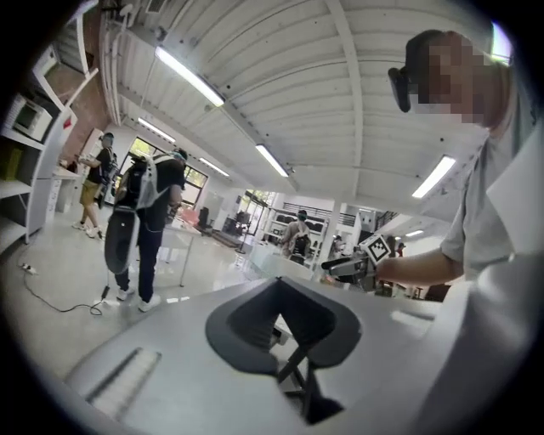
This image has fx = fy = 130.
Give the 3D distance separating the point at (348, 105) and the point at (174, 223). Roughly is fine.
2.7 metres

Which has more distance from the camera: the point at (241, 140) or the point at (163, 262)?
the point at (241, 140)

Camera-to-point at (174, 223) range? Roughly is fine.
1.3 metres

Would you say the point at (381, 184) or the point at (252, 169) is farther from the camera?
the point at (252, 169)

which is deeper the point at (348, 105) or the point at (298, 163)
the point at (298, 163)

